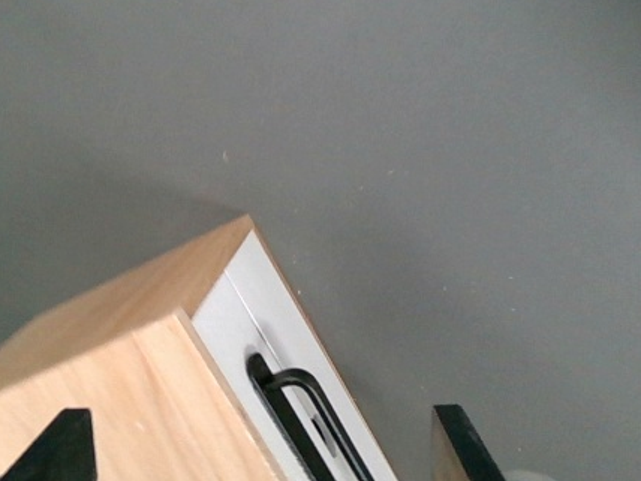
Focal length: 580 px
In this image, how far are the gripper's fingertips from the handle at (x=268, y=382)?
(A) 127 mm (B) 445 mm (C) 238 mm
(C) 238 mm

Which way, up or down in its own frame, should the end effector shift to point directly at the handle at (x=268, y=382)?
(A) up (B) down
(B) down

